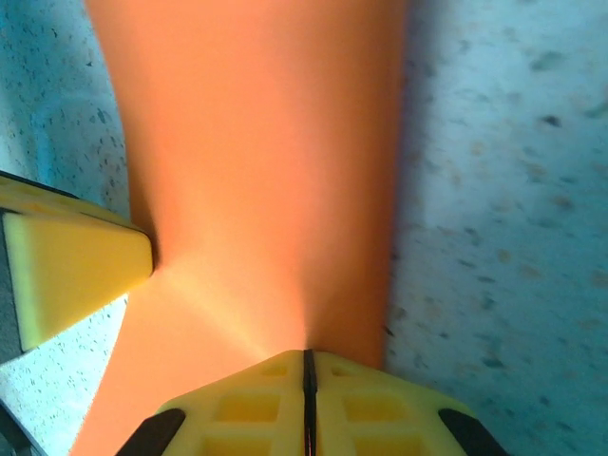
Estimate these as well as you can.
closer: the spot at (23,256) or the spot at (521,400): The spot at (521,400).
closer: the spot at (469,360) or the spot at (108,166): The spot at (469,360).
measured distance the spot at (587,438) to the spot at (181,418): 68mm.
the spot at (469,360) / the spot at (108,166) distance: 121mm.
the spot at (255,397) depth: 70mm.
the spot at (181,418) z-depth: 61mm.
